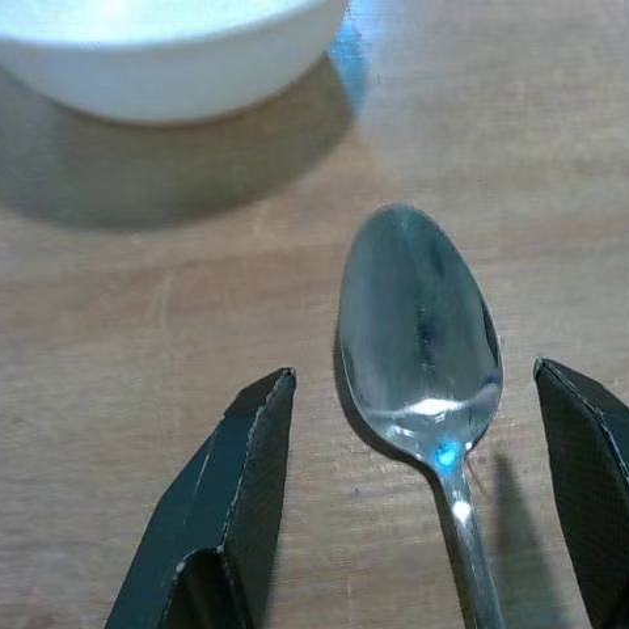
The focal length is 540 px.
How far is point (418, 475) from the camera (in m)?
0.12
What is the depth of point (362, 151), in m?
0.16
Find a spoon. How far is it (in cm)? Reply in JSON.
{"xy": [417, 337], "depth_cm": 12.1}
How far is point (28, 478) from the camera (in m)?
0.11
